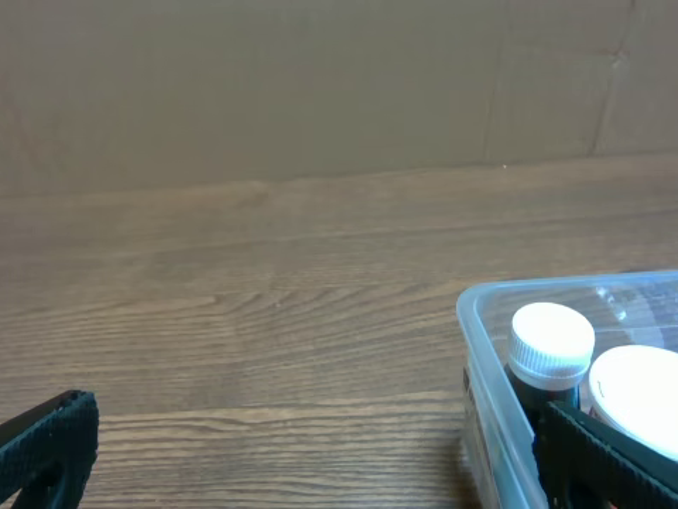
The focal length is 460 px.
Lining my fingers up with the bottle caps takes a sideways move of 4 inches to the right.
The gripper's remaining advance to be level with the bottle caps is 3 inches.
